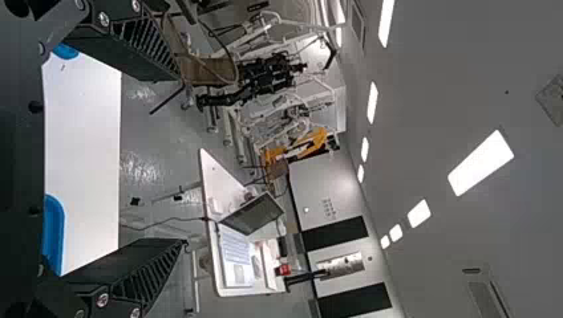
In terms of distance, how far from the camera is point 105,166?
20.80 inches

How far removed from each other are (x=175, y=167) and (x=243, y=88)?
134.5cm

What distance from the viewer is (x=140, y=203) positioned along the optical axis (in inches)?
50.40

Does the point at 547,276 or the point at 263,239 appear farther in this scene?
the point at 547,276

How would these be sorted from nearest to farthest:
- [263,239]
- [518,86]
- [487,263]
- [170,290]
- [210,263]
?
1. [210,263]
2. [263,239]
3. [170,290]
4. [518,86]
5. [487,263]

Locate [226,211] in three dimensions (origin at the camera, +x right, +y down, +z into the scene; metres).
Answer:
(-0.266, 0.241, 1.290)

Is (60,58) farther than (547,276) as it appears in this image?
No

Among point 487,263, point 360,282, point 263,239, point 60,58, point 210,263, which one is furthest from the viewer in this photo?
point 360,282

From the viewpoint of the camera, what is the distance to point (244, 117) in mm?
5309

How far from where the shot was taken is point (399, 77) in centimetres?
426.6

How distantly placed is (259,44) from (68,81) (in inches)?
154.57

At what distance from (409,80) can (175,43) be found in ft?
10.221

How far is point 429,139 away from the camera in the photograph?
150.53 inches

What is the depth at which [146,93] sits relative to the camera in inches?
95.12

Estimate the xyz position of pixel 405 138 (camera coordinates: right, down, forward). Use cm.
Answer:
(195.1, -31.4, 469.5)

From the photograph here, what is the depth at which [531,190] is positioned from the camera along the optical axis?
7.398 ft

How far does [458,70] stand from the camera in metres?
2.766

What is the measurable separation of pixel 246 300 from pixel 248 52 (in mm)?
3257

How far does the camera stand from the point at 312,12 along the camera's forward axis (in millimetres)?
5009

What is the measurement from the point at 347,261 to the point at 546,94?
23.916ft

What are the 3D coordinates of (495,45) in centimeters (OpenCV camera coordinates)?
(161.3, -86.4, 219.8)

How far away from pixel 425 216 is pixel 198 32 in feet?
14.989

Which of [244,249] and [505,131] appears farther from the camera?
[505,131]
